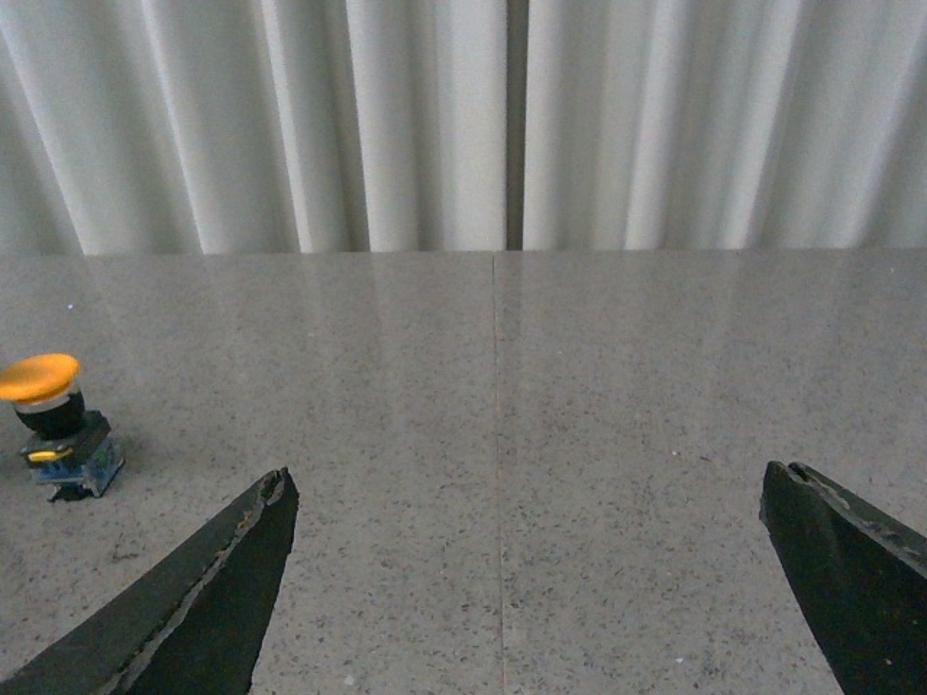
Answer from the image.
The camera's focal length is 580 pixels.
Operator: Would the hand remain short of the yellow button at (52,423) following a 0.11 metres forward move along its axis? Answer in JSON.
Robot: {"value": true}
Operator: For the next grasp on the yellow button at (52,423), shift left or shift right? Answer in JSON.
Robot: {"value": "left"}
